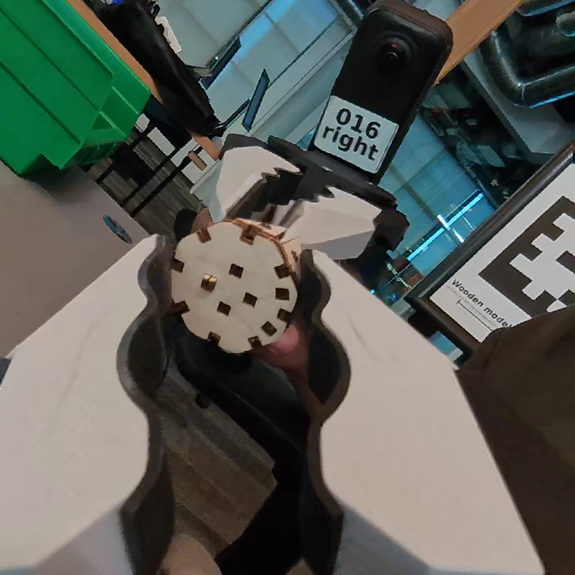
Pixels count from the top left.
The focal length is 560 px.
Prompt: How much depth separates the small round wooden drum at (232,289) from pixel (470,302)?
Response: around 25.2 in

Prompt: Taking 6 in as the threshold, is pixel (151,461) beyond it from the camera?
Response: no

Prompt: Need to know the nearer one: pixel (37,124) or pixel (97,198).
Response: pixel (37,124)

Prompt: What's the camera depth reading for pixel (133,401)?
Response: around 3.3 in

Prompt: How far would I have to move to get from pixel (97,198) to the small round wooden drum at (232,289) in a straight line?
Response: around 16.8 in

